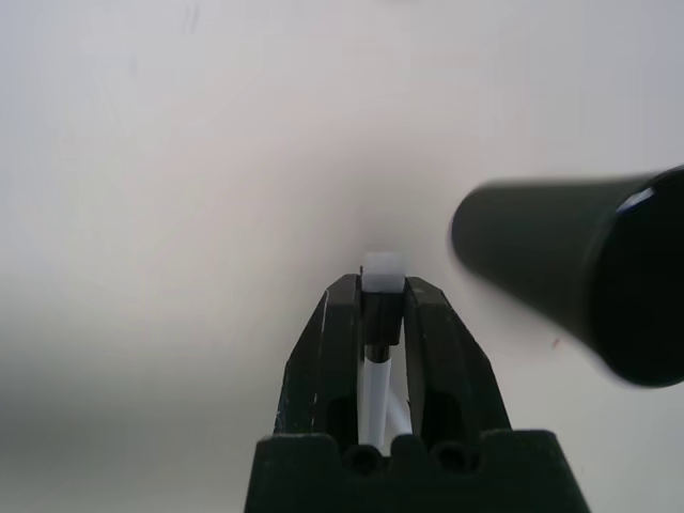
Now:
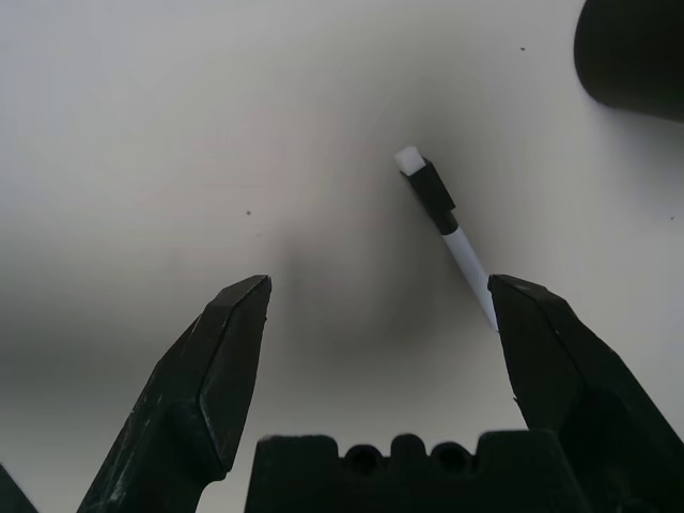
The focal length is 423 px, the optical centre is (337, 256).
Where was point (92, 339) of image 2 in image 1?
[39, 445]
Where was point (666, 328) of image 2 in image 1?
hidden
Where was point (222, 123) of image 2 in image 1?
[176, 276]
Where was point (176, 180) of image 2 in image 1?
[135, 315]
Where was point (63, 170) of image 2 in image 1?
[48, 305]
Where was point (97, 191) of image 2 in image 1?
[71, 322]
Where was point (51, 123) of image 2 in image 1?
[47, 272]
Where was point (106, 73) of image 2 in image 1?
[95, 240]
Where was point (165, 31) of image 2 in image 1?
[142, 216]
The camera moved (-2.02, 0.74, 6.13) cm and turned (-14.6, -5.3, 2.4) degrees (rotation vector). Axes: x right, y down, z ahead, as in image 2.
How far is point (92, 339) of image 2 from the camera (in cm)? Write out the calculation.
Same point in image 1: (39, 445)
Lens distortion: small
Without the rotation = (39, 445) rotated by (14.6, 5.3, -2.4) degrees = (118, 330)
Shift in x = 118 - 92 = 26 px
Pixels from centre = 118 - 337 = -219 px
Depth = (focal length · move right - pixels from centre · move ahead) / shift = (423 · (-2.02) - (-219) · 6.13) / 26 = (-854.46 - (-1342.47)) / 26 = 488.01 / 26 = 18.8 cm
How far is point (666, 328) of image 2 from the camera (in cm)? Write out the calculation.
Same point in image 1: hidden, so can't triangulate
Depth ≈ 25.2 cm
